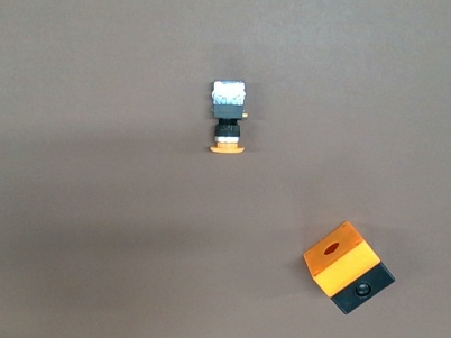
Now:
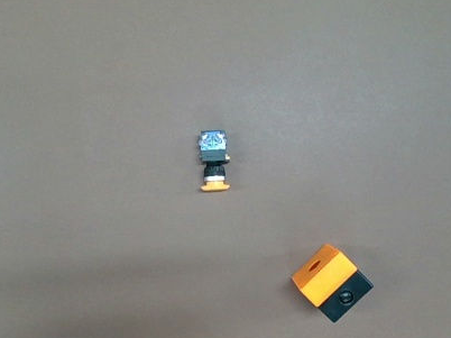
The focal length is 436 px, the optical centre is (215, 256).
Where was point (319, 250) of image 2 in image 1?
[337, 229]
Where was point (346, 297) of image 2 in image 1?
[362, 289]
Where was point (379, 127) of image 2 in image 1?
[430, 90]
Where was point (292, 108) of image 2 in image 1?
[328, 57]
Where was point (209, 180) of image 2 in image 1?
[220, 141]
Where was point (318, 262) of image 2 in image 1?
[335, 244]
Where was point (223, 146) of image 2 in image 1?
[241, 101]
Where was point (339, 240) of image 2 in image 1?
[360, 218]
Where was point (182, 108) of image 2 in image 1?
[193, 46]
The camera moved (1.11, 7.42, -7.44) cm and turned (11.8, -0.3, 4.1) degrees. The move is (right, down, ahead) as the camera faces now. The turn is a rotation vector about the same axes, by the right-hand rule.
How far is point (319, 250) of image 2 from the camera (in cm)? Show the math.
Same point in image 1: (337, 229)
Lens distortion: small
With the camera's turn undone = (337, 229) rotated by (-11.8, 0.3, -4.1) degrees = (341, 310)
Parallax in y = 310 - 250 = 60 px
Pixels from centre = 310 - 256 = 54 px
Depth = (focal length * move down - pixels from centre * move ahead) / parallax = (436 * 7.42 - 54 * (-7.44)) / 60 = (3235.12 - (-401.76)) / 60 = 3636.88 / 60 = 60.6 cm
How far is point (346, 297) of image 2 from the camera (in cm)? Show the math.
Same point in image 1: (362, 289)
Lens distortion: small
With the camera's turn undone = (362, 289) rotated by (-11.8, 0.3, -4.1) degrees = (375, 371)
Parallax in y = 371 - 297 = 74 px
Pixels from centre = 371 - 256 = 115 px
Depth = (focal length * move down - pixels from centre * move ahead) / parallax = (436 * 7.42 - 115 * (-7.44)) / 74 = (3235.12 - (-855.6)) / 74 = 4090.72 / 74 = 55.3 cm
